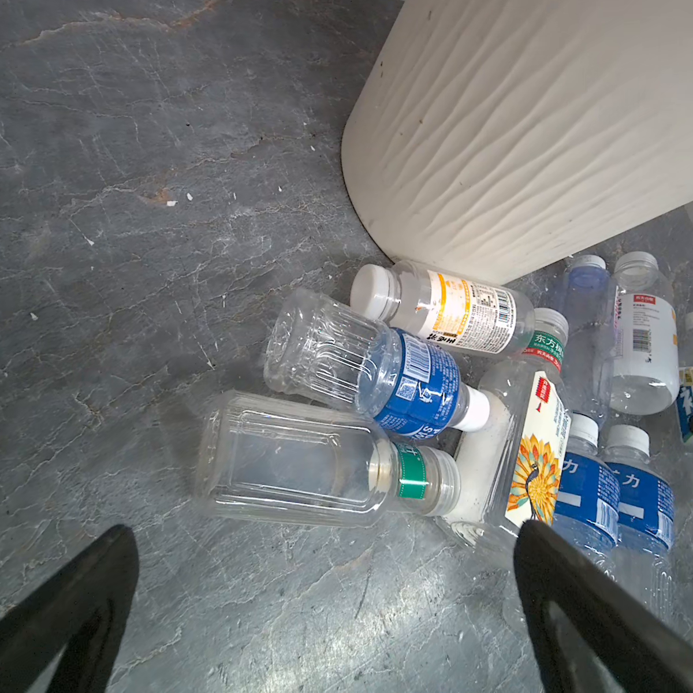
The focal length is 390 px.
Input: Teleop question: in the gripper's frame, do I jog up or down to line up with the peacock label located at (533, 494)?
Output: To aim directly at the peacock label located at (533, 494), the end effector must shift, in its own frame, down.
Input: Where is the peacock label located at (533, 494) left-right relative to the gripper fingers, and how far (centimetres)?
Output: It's 13 cm to the right.
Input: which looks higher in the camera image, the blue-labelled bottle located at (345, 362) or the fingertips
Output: In the camera image, the blue-labelled bottle located at (345, 362) appears higher than the fingertips.
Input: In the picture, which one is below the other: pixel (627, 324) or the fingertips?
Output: The fingertips appear below pixel (627, 324) in the picture.
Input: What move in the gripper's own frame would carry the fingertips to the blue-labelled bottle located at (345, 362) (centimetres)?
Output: It's 1 cm to the right, 3 cm down and 13 cm forward.
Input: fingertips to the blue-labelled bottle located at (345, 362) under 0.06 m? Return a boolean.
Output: False
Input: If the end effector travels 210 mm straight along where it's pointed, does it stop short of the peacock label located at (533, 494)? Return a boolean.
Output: False
